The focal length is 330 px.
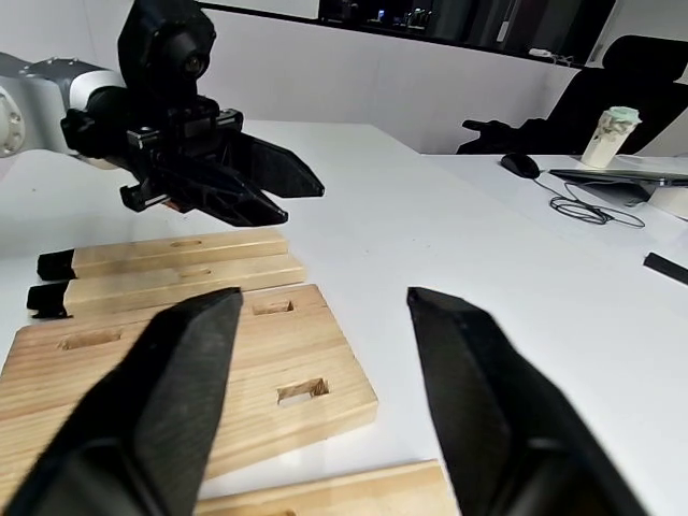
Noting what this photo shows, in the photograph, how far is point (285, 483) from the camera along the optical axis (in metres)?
0.201

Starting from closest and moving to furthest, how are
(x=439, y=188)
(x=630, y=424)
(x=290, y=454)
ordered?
(x=290, y=454) → (x=630, y=424) → (x=439, y=188)

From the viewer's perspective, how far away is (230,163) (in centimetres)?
25.5

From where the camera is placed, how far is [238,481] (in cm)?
19.9

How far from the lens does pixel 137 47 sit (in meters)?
0.198

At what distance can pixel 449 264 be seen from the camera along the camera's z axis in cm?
42.8

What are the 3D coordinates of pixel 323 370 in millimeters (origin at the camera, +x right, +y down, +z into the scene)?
(-9, 70, 244)

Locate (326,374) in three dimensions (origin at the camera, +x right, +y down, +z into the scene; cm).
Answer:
(-0.7, 7.3, 24.2)

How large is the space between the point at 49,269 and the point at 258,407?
0.802 ft

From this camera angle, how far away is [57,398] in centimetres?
20.5

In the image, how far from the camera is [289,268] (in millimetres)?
346

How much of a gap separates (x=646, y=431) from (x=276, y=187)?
0.359m

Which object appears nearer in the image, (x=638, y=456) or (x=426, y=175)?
(x=638, y=456)

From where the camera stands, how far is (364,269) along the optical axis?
0.395m

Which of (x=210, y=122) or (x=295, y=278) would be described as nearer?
(x=210, y=122)

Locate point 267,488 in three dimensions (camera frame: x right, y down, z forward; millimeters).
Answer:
(-41, 129, 198)

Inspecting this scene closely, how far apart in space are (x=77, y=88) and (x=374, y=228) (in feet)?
1.153

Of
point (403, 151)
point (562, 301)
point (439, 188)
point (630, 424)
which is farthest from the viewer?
point (403, 151)

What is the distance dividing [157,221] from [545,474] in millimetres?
457

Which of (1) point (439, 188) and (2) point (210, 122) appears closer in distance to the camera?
(2) point (210, 122)

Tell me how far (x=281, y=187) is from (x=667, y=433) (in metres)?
0.372

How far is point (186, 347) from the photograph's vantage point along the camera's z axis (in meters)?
0.069

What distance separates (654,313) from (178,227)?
1.956 ft
